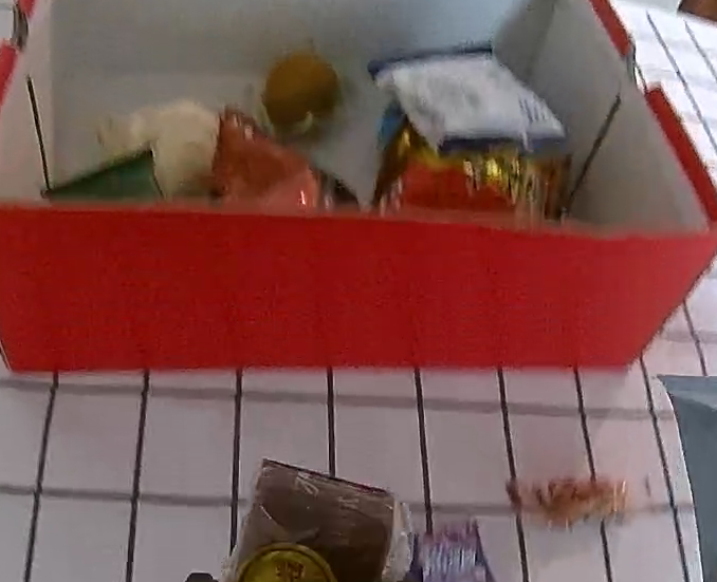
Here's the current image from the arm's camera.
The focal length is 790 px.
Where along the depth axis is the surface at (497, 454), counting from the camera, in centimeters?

about 32.6 cm

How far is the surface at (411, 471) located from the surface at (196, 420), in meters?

about 0.089 m

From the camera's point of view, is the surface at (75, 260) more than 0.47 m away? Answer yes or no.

no

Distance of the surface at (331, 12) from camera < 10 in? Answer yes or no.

no

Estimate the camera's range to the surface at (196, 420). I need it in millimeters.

about 310 mm

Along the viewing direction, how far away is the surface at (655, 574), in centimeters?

about 30.4 cm

